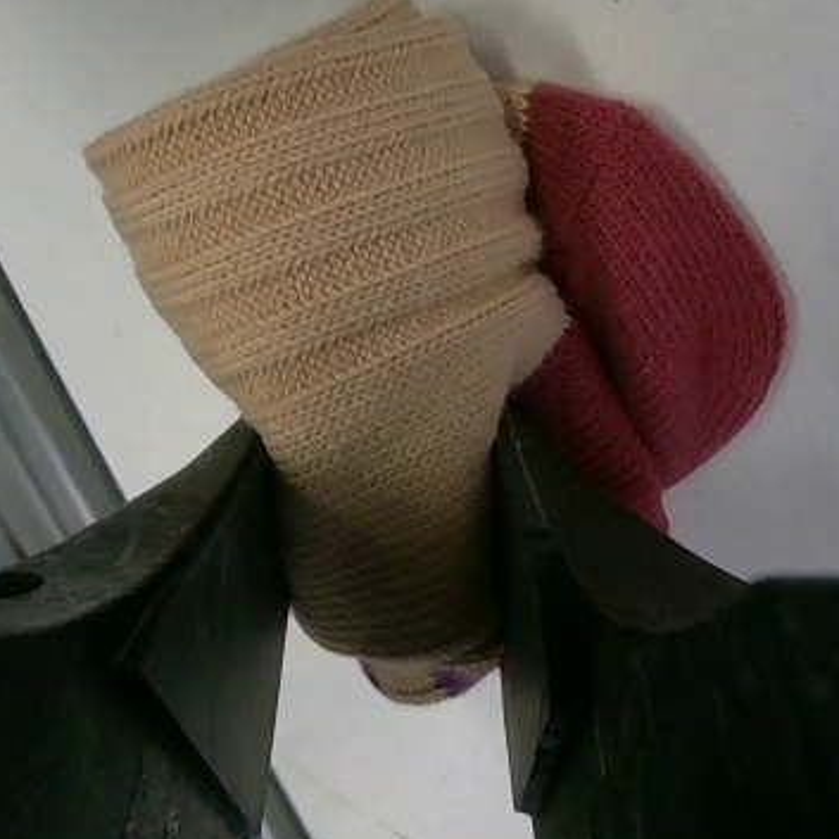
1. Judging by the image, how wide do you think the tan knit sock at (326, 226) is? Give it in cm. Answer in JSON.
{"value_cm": 4}
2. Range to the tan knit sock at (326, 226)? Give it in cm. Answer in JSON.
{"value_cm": 11}
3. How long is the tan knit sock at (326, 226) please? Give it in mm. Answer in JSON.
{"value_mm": 69}
